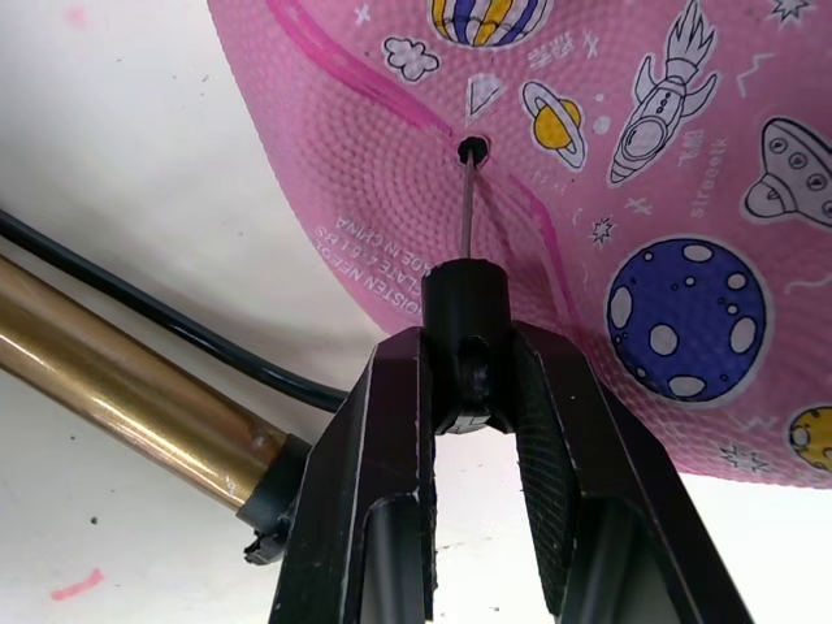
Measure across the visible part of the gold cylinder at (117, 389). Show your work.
Physical size ≈ 2.7 cm
Opposite edges: (96, 425), (144, 347)
Size in the image = √((144 − 96)² + (425 − 347)²) = 92 px
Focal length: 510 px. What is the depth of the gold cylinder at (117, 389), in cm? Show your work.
Distance = focal length × physical size ÷ size in the image = 510 × 2.7 ÷ 92 = 15.0 cm
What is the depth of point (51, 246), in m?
0.171
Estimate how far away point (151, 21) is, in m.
0.168
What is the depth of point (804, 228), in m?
0.073
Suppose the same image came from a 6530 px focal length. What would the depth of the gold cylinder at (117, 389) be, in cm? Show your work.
Distance = focal length × physical size ÷ size in the image = 6530 × 2.7 ÷ 92 = 191.6 cm
